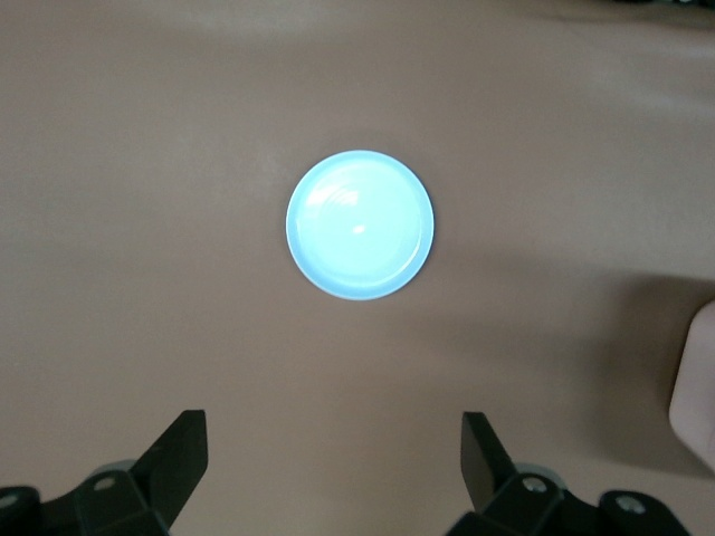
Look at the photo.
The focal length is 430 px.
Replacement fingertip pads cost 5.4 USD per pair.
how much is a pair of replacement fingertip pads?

A pair costs 5.4 USD.

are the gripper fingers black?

Yes, they're black.

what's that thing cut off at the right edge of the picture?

It's a pale pinkish object with a rounded corner, only partly in view.

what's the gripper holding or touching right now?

Nothing, it's empty.

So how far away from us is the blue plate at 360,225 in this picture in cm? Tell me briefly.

Estimated at 55.5 centimeters.

